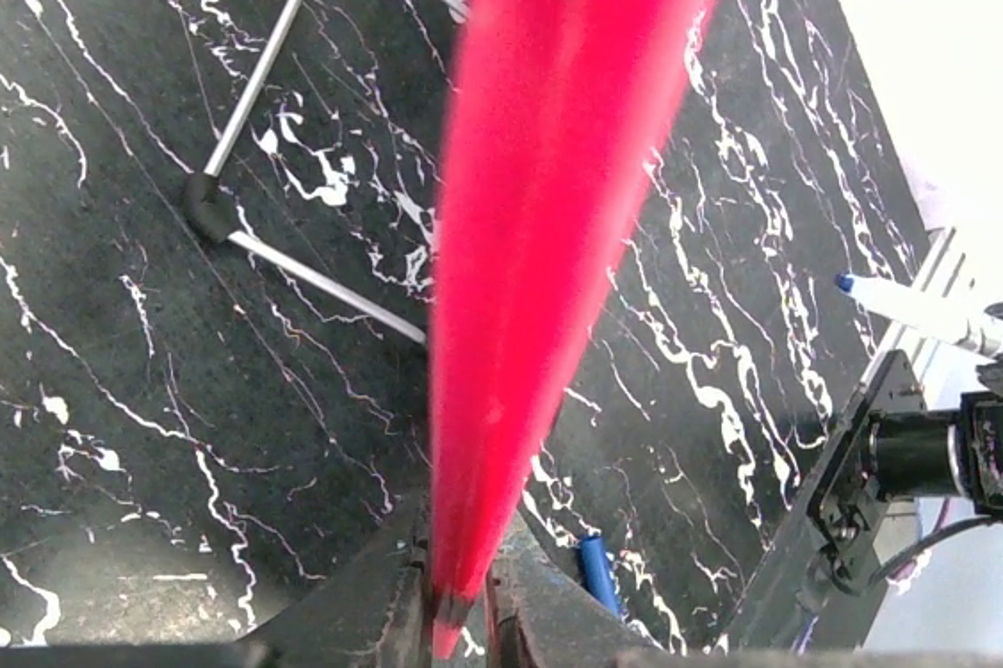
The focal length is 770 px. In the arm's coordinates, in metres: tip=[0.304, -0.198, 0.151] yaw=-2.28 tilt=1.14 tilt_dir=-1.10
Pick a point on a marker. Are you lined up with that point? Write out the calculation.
Marker: at (962, 328)
Where the gripper would land if lowered vertically: (197, 510)
Error right in the picture ~ 0.118 m
Error up in the picture ~ 0.043 m
Picture right, in the arm's axes = (cos(yaw), sin(yaw)) = (cos(-2.28), sin(-2.28)) = (-0.651, -0.759)
Picture up, in the arm's axes = (-sin(yaw), cos(yaw)) = (0.759, -0.651)
Move = error right * picture right + error up * picture up = 0.118 * (-0.651, -0.759) + 0.043 * (0.759, -0.651) = (-0.044, -0.118) m
Goal = tip + move = (0.304, -0.198) + (-0.044, -0.118) = (0.260, -0.316) m
Length of the move = sqrt((-0.044)**2 + (-0.118)**2) = 0.126 m
Lined up (within 0.02 m)? 0.126 >= 0.02, so no
